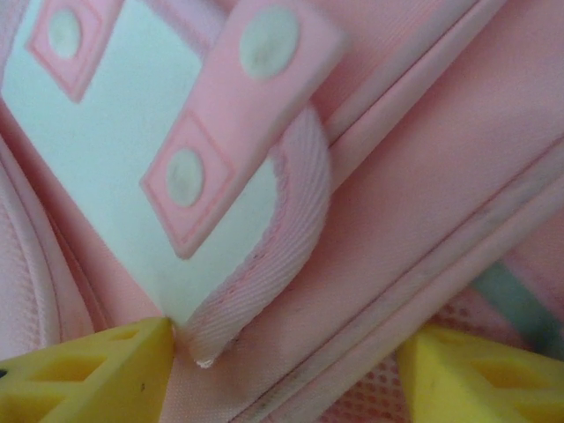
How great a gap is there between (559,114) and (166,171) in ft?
0.288

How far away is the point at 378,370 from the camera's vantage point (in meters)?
0.088

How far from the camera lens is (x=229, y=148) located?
8.0 cm

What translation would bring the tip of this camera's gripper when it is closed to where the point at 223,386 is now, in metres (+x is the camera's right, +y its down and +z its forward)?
(-0.017, 0.014, 0.001)

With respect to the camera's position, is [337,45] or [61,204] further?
[61,204]

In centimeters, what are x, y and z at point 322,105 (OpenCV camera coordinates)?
(1.0, -2.4, 7.7)

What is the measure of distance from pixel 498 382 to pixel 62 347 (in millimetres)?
91

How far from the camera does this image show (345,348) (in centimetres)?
8.2

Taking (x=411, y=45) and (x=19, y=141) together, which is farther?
(x=19, y=141)

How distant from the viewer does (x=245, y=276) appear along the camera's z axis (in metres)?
0.082

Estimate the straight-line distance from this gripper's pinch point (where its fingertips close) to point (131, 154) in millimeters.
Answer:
65

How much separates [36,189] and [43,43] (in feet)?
0.161

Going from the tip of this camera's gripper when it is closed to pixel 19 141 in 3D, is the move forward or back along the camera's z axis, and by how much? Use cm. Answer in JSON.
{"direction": "forward", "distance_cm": 2.6}

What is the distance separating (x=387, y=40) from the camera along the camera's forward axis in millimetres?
72

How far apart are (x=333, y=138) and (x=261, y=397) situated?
6.8cm

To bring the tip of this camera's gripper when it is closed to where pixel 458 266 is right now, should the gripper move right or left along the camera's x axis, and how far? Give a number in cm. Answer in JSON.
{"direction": "right", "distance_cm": 3.7}

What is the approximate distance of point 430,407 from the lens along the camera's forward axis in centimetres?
7.4

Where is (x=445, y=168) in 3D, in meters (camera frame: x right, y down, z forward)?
(0.036, -0.009, 0.075)

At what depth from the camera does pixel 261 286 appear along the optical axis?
0.264 ft

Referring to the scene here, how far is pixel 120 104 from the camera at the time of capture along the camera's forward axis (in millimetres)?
95

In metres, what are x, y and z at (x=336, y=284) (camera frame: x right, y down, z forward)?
(0.013, 0.017, 0.082)

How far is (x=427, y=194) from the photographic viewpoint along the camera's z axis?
76 millimetres

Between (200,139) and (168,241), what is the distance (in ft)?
0.095

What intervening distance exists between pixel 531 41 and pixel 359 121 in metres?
0.037
